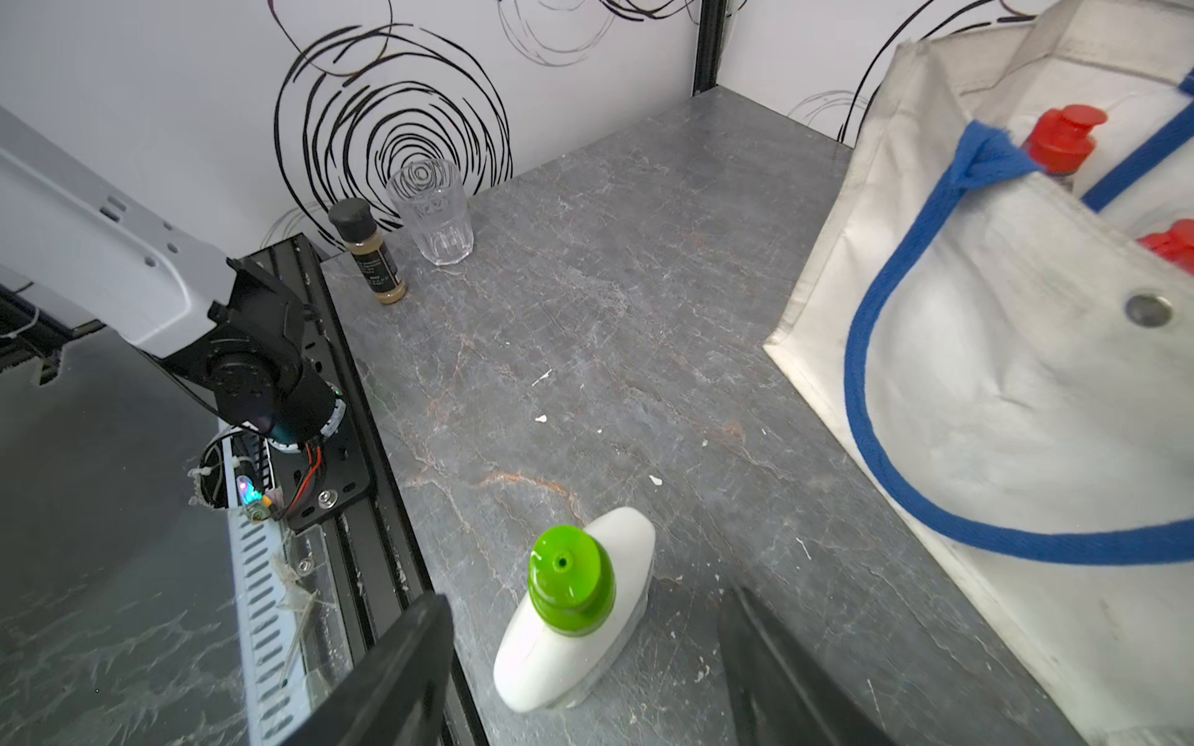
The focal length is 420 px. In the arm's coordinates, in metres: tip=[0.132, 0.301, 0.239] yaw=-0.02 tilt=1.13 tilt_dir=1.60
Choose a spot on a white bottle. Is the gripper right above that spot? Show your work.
White bottle: at (582, 645)
Where the gripper would land: (609, 657)
Offset right in the picture ~ -0.009 m
Offset up in the picture ~ 0.002 m
Picture right, in the arm's axes = (cos(yaw), sin(yaw)) = (cos(-0.02), sin(-0.02)) = (1.000, -0.020)
Picture up, in the arm's axes = (-sin(yaw), cos(yaw)) = (0.020, 1.000)
Move = offset right * picture right + offset up * picture up = -0.009 * (1.000, -0.020) + 0.002 * (0.020, 1.000) = (-0.009, 0.002) m
Goal = tip + move = (0.132, 0.301) + (-0.009, 0.002) = (0.123, 0.303) m
Length of the move = sqrt((-0.009)**2 + 0.002**2) = 0.009 m
Lined up (within 0.02 m)? 0.009 < 0.02, so yes
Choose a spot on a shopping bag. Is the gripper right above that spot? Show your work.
Shopping bag: at (1002, 400)
Where the gripper would land: (609, 657)
Offset right in the picture ~ 0.201 m
Offset up in the picture ~ 0.101 m
Picture right, in the arm's axes = (cos(yaw), sin(yaw)) = (cos(-0.02), sin(-0.02)) = (1.000, -0.020)
Picture up, in the arm's axes = (-sin(yaw), cos(yaw)) = (0.020, 1.000)
Move = offset right * picture right + offset up * picture up = 0.201 * (1.000, -0.020) + 0.101 * (0.020, 1.000) = (0.203, 0.097) m
Goal = tip + move = (0.132, 0.301) + (0.203, 0.097) = (0.335, 0.398) m
Length of the move = sqrt(0.203**2 + 0.097**2) = 0.225 m
Lined up (within 0.02 m)? 0.225 >= 0.02, so no
